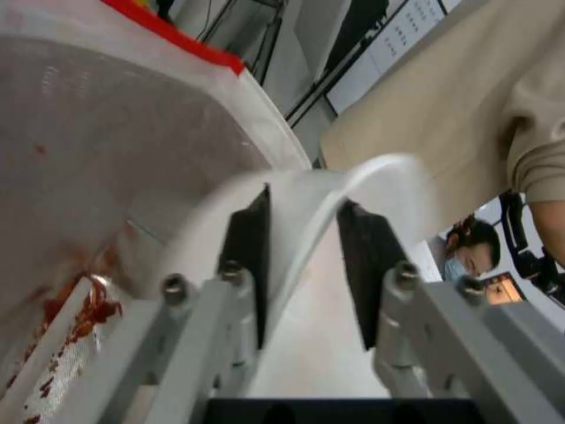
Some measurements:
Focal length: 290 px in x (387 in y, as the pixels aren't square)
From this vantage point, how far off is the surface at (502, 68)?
0.56 m
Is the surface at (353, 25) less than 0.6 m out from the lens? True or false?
false
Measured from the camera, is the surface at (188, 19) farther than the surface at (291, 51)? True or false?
false
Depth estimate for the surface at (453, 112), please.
0.58 m
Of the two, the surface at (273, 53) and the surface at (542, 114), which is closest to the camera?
the surface at (542, 114)
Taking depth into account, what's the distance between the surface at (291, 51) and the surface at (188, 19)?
1.04 m
